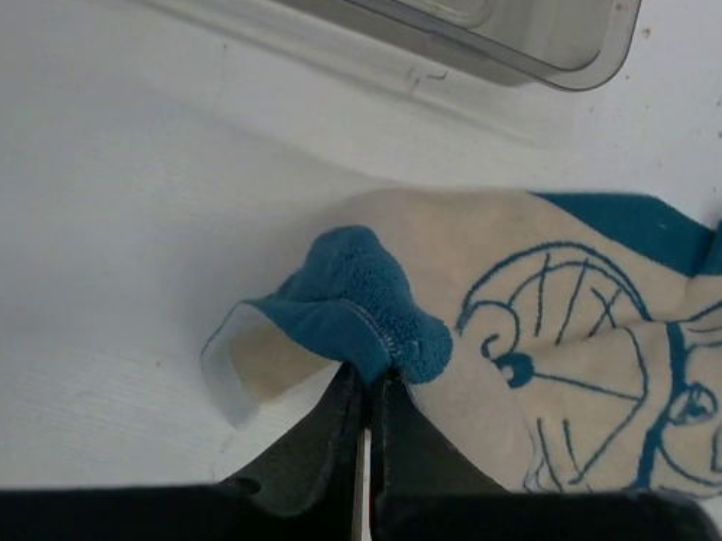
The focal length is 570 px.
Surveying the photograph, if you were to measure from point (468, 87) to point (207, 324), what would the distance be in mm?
240

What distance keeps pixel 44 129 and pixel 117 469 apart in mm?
206

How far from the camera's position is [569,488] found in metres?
0.401

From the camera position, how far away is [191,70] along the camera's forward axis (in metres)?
0.358

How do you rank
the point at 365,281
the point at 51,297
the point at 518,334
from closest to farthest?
the point at 365,281 → the point at 51,297 → the point at 518,334

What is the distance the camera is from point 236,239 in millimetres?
365

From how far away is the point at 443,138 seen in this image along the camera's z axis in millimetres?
394

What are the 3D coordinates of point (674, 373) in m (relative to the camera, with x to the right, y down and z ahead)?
(0.245, 0.081, 0.418)

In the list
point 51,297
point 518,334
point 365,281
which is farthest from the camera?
point 518,334

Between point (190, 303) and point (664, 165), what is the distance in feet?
1.223

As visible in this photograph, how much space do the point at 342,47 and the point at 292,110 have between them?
0.055 m

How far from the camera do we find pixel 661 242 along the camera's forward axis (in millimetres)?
425

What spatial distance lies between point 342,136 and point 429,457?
1.045 ft

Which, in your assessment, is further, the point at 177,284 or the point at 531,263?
the point at 531,263

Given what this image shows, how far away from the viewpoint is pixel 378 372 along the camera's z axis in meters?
0.131

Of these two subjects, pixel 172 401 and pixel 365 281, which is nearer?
pixel 365 281

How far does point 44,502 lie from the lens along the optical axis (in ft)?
0.114

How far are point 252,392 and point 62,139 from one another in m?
0.188

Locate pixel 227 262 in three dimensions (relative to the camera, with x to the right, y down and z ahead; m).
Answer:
(-0.083, -0.005, 0.364)

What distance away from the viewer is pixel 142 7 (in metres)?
0.352

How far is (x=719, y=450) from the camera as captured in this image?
0.429 meters

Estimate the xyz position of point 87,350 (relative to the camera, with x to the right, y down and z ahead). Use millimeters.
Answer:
(-162, 48, 348)

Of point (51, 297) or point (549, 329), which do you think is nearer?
point (51, 297)
